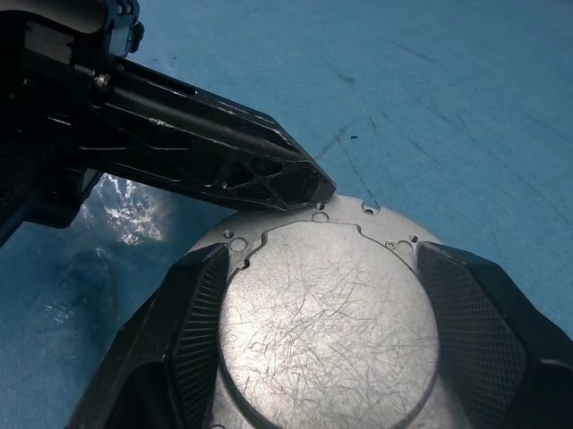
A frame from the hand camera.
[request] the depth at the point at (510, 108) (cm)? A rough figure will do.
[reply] 21 cm
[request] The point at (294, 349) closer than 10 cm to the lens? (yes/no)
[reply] Yes
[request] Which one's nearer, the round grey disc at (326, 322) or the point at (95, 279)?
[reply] The round grey disc at (326, 322)
